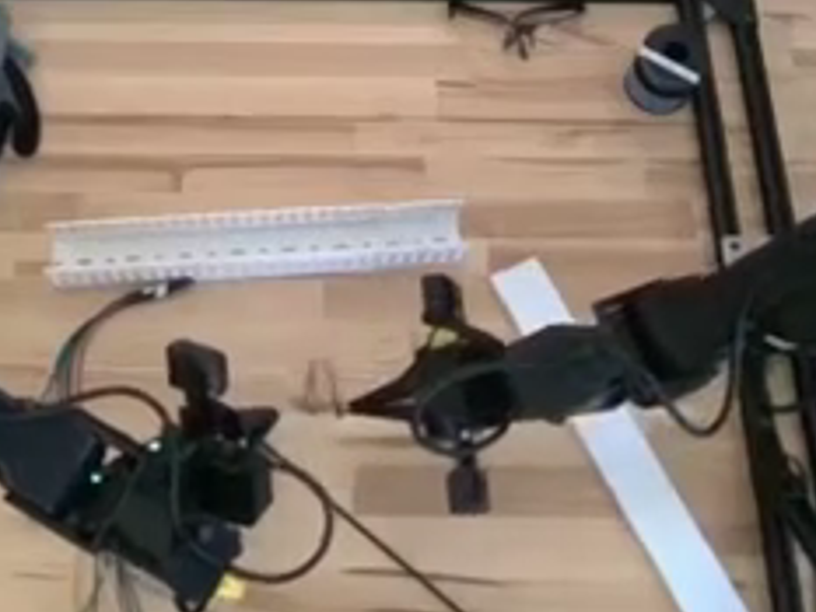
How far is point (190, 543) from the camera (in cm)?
76.1
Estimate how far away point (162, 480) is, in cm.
83.8
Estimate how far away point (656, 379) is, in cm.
79.5
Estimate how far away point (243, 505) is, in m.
0.833
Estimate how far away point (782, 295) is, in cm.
73.9
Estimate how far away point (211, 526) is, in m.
0.771
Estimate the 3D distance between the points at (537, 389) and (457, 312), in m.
0.128
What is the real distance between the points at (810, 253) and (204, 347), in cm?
43.9
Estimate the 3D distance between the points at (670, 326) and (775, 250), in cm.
9.1
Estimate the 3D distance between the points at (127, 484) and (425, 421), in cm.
22.6
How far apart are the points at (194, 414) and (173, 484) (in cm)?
6.2
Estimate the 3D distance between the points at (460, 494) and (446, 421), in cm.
6.0
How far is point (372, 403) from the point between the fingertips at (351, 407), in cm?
1.8
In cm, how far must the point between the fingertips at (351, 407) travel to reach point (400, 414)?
4.7
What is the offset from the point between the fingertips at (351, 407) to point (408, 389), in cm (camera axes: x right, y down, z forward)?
4.2, -2.0, -2.8
